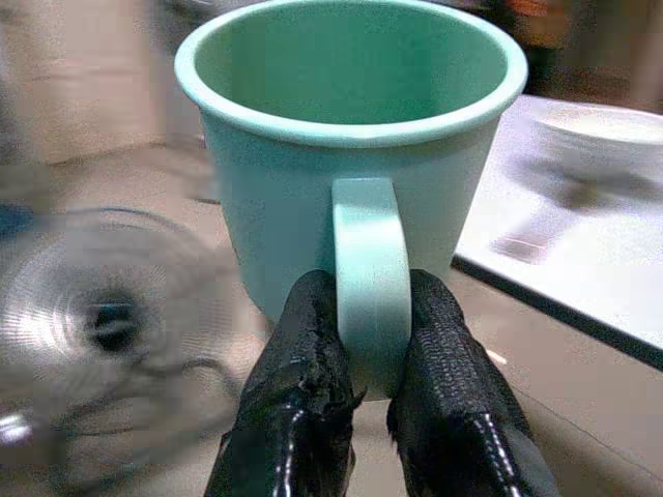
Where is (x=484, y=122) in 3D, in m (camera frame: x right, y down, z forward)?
(0.033, -0.026, 0.091)

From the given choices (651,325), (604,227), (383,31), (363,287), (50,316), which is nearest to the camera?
(363,287)

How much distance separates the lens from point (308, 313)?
0.255 feet

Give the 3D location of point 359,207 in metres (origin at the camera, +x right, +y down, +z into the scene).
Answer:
(0.006, -0.007, 0.081)

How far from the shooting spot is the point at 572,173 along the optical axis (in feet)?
1.516

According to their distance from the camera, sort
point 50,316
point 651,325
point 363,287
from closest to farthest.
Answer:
point 363,287 → point 651,325 → point 50,316

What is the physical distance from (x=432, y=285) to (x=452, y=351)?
0.021 meters

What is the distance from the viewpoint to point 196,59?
0.102m

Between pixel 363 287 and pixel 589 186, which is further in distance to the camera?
pixel 589 186

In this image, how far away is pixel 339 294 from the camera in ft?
0.227

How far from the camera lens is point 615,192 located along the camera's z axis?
433 millimetres

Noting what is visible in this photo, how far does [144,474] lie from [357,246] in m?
0.924

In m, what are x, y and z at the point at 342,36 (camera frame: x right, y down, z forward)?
(0.004, -0.065, 0.132)

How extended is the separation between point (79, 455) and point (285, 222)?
0.962 meters

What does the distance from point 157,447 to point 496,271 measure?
78.7 cm

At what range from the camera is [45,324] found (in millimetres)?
669

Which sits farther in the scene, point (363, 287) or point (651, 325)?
point (651, 325)

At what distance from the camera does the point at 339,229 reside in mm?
78

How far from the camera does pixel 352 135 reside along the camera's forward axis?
0.073 metres

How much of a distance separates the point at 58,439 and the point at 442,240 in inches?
39.50

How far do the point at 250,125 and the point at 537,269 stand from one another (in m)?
0.289

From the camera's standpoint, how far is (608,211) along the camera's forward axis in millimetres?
400
